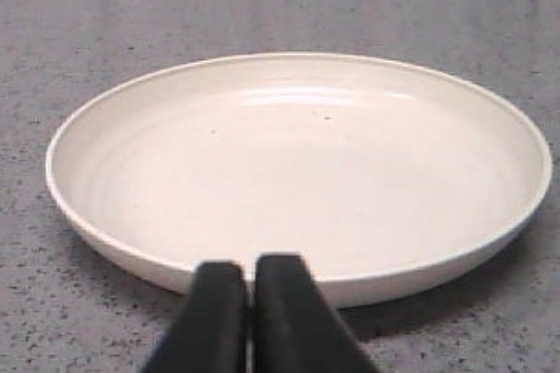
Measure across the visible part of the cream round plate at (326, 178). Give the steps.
Real span ≈ 18.8 cm
Opposite edges: (49, 151), (540, 199)
Apparent span = √((540 - 49)² + (199 - 151)²) = 493 px
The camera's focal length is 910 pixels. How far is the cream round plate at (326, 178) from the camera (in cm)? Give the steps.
Distance = focal length × real span / apparent span = 910 × 18.8 / 493 = 34.7 cm
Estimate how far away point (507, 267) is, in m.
0.327
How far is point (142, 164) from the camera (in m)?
0.389
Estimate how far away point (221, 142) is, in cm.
40.7
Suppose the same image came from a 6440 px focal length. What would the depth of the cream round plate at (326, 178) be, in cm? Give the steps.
Distance = focal length × real span / apparent span = 6440 × 18.8 / 493 = 245.6 cm
